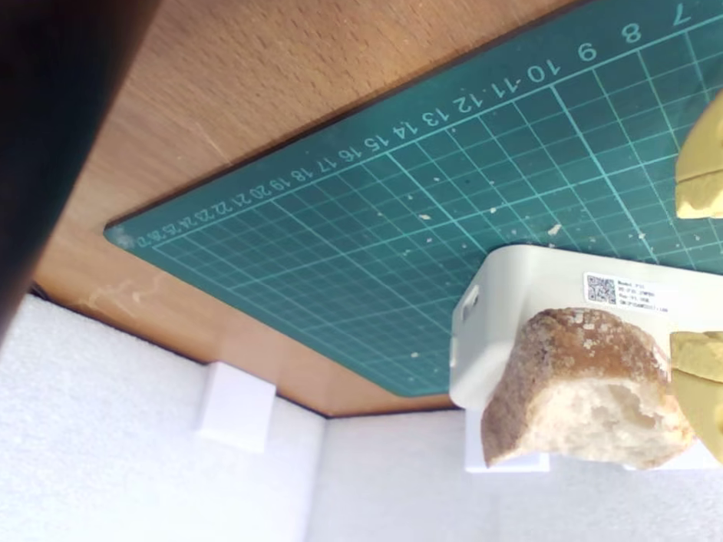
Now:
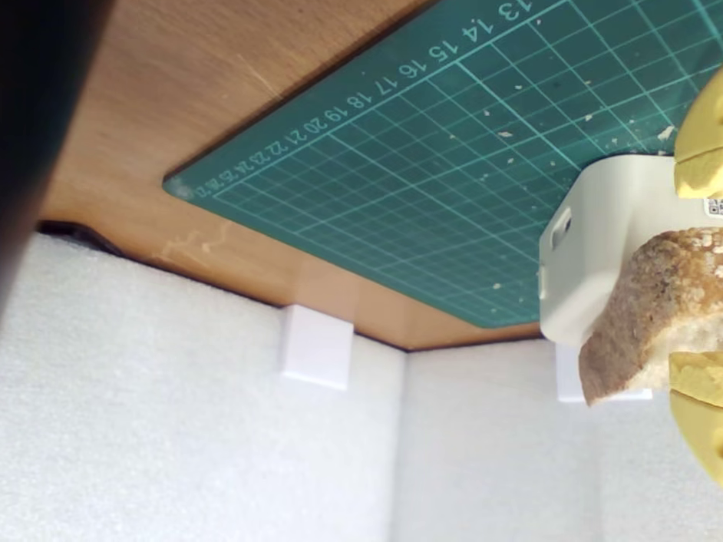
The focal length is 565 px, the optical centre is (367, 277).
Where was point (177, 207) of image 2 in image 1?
[115, 255]
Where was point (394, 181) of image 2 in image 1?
[327, 248]
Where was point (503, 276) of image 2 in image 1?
[420, 346]
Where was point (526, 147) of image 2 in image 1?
[442, 229]
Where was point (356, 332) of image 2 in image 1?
[278, 395]
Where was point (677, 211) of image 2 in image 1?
[563, 296]
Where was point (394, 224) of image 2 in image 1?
[324, 288]
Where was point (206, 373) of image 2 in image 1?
[120, 425]
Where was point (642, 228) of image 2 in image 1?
[533, 306]
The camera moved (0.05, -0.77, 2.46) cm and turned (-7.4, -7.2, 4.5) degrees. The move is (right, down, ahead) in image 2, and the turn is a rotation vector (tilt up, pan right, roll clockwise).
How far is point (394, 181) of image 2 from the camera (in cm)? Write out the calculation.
Same point in image 1: (327, 248)
Lens distortion: small
Without the rotation = (327, 248) rotated by (7.4, 7.2, -4.5) degrees = (393, 174)
Shift in y = 174 - 181 = -7 px, too small to triangulate
Estimated depth ≈ 27.6 cm
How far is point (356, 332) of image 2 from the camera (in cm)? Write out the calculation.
Same point in image 1: (278, 395)
Lens distortion: small
Without the rotation = (278, 395) rotated by (7.4, 7.2, -4.5) degrees = (357, 323)
Shift in y = 323 - 332 = -9 px, too small to triangulate
Estimated depth ≈ 55.3 cm
